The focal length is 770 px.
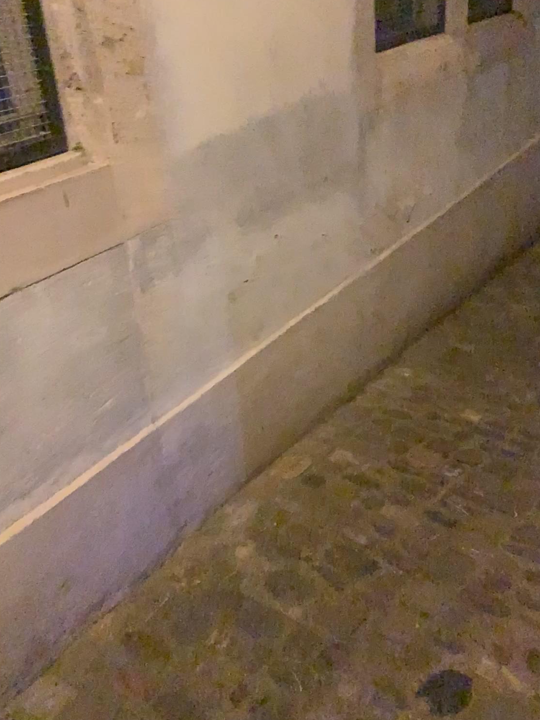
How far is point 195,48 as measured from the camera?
5.36 feet

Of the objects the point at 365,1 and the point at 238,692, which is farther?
the point at 365,1

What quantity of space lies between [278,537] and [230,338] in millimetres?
514

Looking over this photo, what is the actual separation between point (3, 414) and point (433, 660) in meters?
0.98

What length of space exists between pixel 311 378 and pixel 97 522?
907 mm

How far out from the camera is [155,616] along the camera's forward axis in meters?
1.70

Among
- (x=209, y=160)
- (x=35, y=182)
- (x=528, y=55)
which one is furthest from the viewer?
(x=528, y=55)

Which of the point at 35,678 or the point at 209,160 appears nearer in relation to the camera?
the point at 35,678

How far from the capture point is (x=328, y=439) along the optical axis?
2357 mm

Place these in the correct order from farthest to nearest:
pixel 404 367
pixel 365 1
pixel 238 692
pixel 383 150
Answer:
1. pixel 404 367
2. pixel 383 150
3. pixel 365 1
4. pixel 238 692

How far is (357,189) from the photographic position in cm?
240

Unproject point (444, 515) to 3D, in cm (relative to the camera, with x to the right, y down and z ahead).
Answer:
(45, 40, 200)

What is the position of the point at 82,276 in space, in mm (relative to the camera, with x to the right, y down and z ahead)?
(-364, -162, 1488)

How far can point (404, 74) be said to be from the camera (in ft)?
8.49

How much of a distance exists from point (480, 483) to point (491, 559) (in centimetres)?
33

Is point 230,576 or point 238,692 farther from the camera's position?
point 230,576

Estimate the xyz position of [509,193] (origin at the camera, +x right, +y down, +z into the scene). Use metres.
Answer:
(1.18, -0.82, 3.79)

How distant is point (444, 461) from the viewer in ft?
7.36

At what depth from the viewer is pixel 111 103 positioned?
146cm

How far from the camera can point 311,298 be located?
2.27m

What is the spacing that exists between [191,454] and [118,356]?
39 cm

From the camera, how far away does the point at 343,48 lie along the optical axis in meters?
2.18

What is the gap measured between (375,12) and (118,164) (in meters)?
1.32
